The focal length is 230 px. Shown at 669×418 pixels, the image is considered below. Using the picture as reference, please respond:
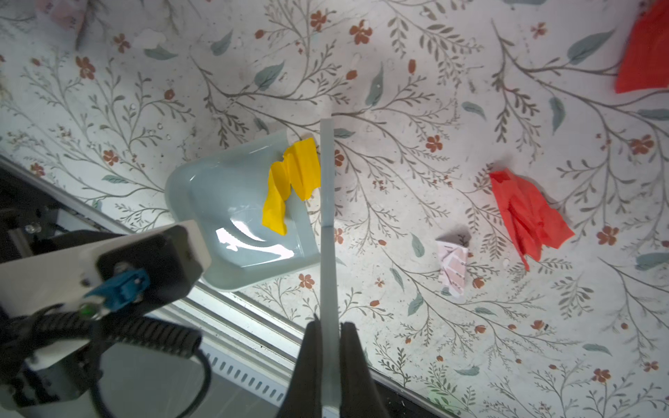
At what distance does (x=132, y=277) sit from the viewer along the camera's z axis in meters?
0.104

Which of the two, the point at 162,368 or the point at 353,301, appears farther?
the point at 162,368

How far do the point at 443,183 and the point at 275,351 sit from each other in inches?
10.87

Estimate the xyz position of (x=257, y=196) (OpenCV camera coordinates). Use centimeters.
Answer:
(-7.5, -0.7, 23.5)

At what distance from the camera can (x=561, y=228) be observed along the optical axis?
20.1 cm

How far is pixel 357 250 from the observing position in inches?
9.65

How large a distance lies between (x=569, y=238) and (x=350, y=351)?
0.855ft

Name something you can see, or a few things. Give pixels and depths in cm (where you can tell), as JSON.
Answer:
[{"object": "pale pinkish scrap", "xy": [452, 267], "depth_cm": 22.5}, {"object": "thin brush handle", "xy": [328, 217]}, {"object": "yellow paper scrap", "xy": [289, 181], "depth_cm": 21.5}, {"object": "red scrap", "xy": [528, 213], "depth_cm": 20.5}]

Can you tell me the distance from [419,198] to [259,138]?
0.160 meters

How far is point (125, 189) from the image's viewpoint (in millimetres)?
252

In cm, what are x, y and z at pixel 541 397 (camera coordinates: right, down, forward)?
(24.7, 21.4, 27.6)

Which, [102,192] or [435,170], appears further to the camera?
[102,192]

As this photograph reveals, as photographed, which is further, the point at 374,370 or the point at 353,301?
the point at 374,370

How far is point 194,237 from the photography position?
0.137 m

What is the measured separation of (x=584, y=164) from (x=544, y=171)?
3.1 centimetres

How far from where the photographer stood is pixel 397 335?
27.1 centimetres

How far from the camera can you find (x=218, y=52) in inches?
8.00

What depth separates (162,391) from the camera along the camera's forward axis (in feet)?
1.125
